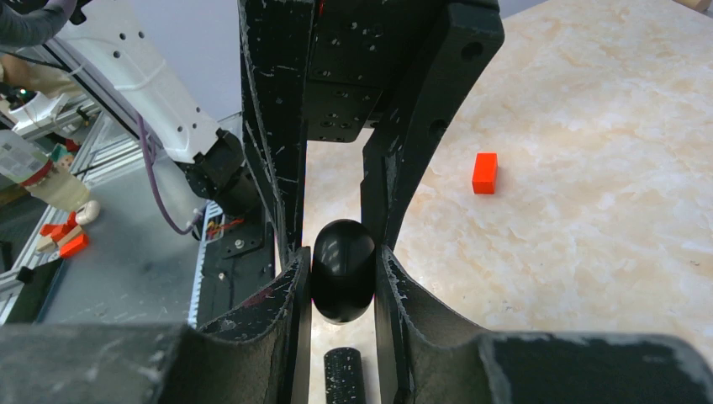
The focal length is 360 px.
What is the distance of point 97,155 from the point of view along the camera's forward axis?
3.114ft

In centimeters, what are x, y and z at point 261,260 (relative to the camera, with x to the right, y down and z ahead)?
(-13.7, 8.1, 52.5)

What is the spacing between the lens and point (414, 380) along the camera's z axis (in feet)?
0.176

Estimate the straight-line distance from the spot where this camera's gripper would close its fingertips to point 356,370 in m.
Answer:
0.254

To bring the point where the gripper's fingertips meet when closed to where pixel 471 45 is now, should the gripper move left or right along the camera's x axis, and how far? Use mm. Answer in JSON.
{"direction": "right", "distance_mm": 43}

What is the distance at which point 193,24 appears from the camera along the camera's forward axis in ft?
2.217

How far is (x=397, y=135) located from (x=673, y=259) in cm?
36.1

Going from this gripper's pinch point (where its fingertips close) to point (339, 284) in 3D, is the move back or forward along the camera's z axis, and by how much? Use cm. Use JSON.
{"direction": "back", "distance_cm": 2.3}

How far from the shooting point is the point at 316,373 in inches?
15.70

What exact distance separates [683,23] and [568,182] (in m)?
0.342

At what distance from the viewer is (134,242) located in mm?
652

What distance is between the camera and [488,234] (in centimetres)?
43.0

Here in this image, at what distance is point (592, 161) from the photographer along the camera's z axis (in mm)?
442

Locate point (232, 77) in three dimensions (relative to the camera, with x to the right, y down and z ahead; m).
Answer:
(-0.263, -0.268, 0.766)

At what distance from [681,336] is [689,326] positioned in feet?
0.039

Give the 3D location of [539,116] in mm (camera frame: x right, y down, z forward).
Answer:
(261, -125, 516)

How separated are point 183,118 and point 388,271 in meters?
0.422

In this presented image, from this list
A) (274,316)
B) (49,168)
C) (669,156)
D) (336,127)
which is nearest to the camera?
(274,316)

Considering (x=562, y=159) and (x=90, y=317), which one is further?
(x=90, y=317)

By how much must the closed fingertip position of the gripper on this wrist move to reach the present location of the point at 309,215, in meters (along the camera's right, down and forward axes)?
(-0.067, -0.005, 0.403)

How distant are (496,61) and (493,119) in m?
0.152

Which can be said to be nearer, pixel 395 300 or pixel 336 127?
pixel 395 300

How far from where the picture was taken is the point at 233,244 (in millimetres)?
554

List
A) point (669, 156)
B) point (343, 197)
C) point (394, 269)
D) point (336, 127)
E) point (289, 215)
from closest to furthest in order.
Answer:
point (394, 269) < point (289, 215) < point (336, 127) < point (669, 156) < point (343, 197)

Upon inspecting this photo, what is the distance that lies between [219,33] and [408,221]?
531 mm

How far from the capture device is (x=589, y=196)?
1.364 ft

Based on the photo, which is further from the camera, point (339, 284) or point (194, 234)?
point (194, 234)
